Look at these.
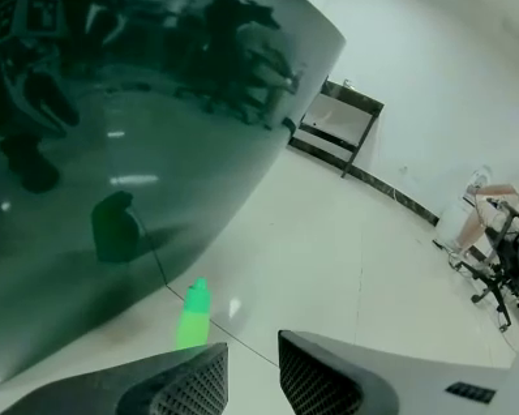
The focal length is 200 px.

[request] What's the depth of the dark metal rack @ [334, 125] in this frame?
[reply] 219.3 cm
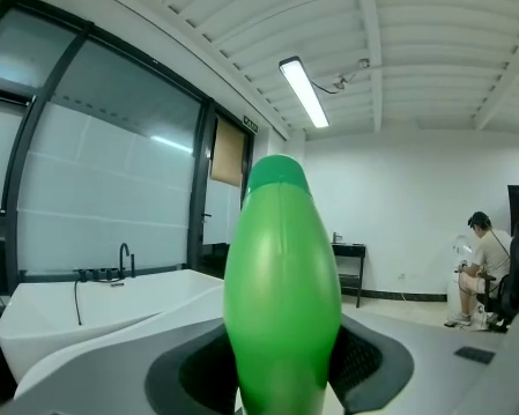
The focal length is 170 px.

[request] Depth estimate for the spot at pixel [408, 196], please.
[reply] 199.1 cm
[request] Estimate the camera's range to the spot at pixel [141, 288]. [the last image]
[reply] 106.1 cm
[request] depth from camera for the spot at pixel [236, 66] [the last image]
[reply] 176.4 cm
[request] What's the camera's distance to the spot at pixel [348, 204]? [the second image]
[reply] 246.8 cm
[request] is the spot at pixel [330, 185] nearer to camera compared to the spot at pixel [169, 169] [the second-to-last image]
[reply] No
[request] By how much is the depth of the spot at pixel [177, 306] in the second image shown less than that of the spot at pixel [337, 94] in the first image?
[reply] 94.3 cm
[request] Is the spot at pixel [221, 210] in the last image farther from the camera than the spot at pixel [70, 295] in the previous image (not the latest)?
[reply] Yes
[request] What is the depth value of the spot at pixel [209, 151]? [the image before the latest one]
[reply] 23.7 cm
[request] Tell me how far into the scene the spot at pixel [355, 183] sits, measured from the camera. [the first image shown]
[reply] 204.3 cm
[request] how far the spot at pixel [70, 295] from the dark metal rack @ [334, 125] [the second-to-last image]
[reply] 254.4 cm
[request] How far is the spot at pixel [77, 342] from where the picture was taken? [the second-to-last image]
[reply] 22.4 cm
